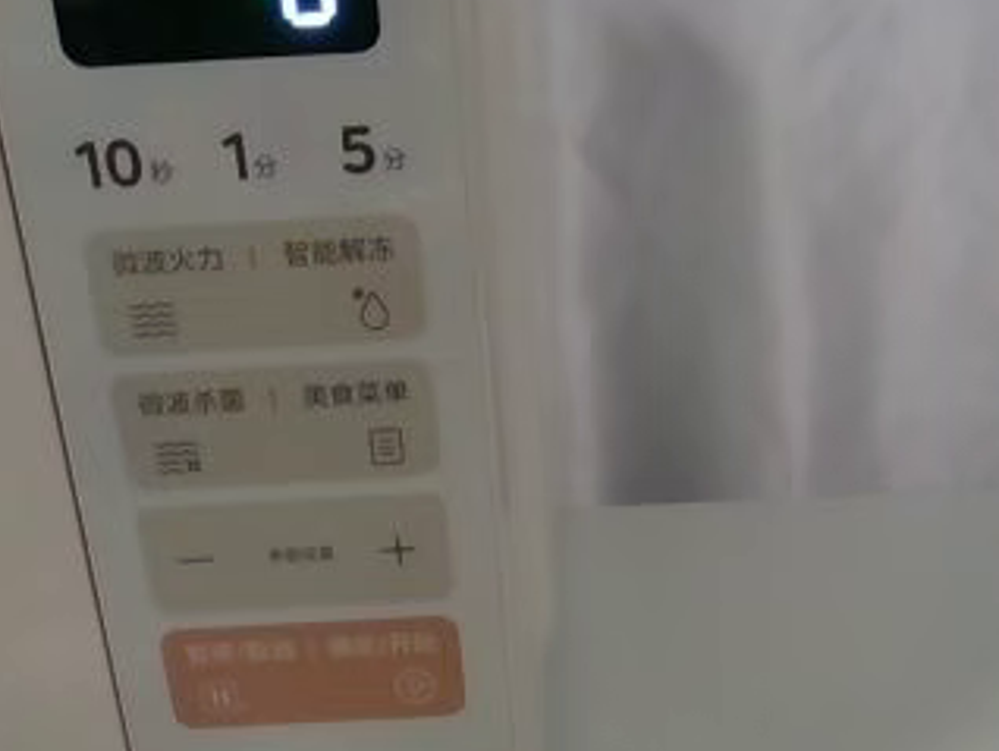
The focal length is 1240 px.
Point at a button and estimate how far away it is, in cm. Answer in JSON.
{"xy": [378, 548], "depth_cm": 23.8}
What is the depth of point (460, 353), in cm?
22.5
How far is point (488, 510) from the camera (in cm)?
23.6
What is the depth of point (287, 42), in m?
0.204
